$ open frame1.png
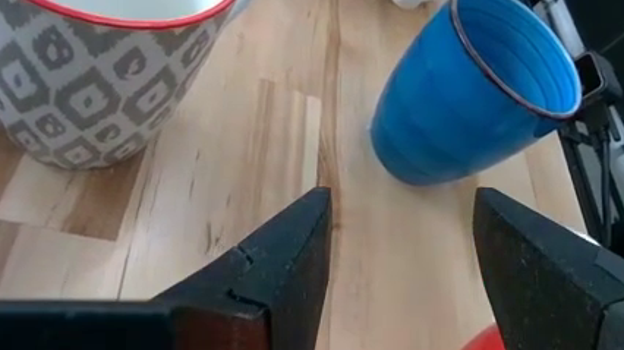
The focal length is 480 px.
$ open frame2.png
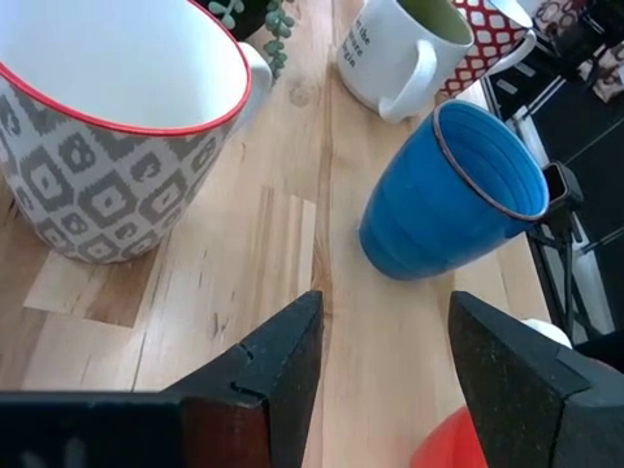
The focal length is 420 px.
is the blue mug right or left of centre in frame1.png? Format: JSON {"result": "right"}
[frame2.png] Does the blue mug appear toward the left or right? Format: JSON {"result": "right"}
